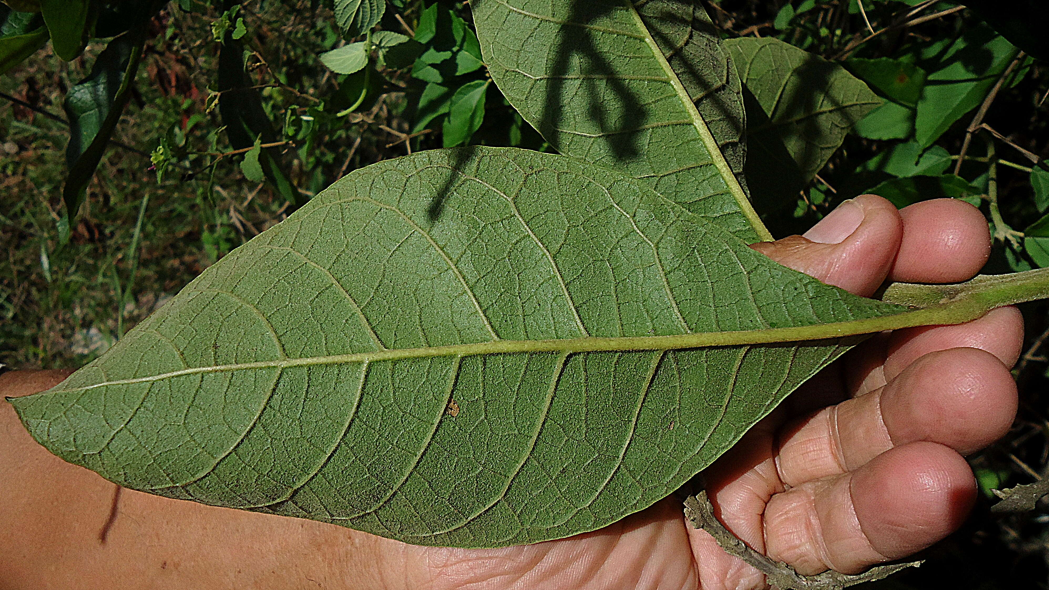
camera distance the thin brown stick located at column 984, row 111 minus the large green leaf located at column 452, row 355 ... 2.1 inches
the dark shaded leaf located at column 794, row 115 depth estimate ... 8.6 inches
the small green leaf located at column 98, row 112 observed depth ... 8.2 inches
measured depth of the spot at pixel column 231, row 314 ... 6.6 inches
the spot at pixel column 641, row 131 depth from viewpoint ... 7.8 inches
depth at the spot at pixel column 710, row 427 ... 7.1 inches
